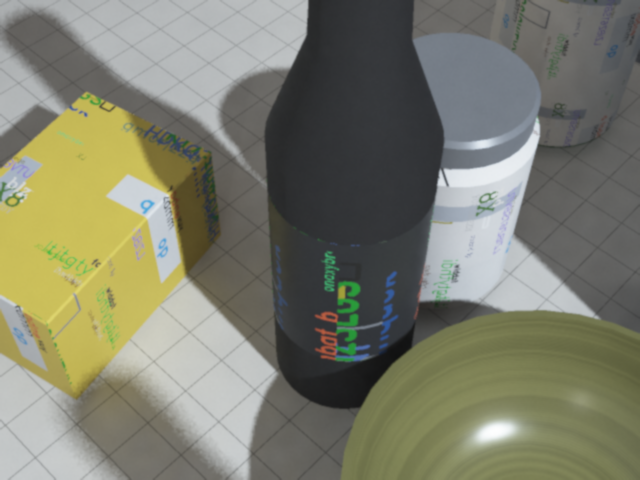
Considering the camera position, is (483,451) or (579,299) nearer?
(483,451)

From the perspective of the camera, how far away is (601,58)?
1.482 feet

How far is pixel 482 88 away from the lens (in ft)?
1.222

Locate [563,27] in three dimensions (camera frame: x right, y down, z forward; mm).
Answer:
(112, -98, 439)

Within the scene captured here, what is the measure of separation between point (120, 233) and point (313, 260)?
0.327 feet

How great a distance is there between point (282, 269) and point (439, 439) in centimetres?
9.9

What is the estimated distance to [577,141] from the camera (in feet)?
1.630

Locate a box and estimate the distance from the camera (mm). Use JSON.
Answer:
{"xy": [96, 237], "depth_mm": 389}

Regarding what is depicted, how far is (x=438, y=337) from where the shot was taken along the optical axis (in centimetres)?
36.9

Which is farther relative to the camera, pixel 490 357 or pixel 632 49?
pixel 632 49

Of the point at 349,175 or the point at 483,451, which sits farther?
the point at 483,451

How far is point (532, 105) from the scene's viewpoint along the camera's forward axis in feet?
1.203

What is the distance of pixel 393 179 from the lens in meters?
0.299

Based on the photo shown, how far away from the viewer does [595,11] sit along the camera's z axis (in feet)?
1.407

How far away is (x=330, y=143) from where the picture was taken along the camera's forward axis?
0.291 m

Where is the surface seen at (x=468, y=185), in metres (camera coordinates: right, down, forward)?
(0.057, -0.021, 0.368)

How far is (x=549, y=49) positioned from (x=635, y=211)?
0.094 metres

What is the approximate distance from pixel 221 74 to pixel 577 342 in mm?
259
